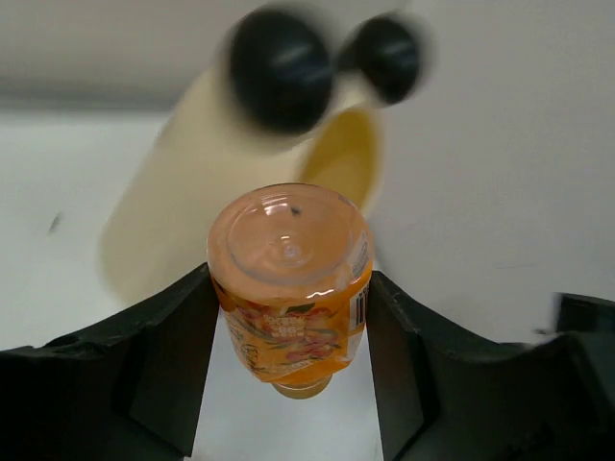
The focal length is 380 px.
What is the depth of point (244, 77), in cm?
20.3
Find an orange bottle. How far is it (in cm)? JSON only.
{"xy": [291, 245], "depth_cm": 12.6}
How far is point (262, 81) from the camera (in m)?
0.203
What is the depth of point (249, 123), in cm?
22.3
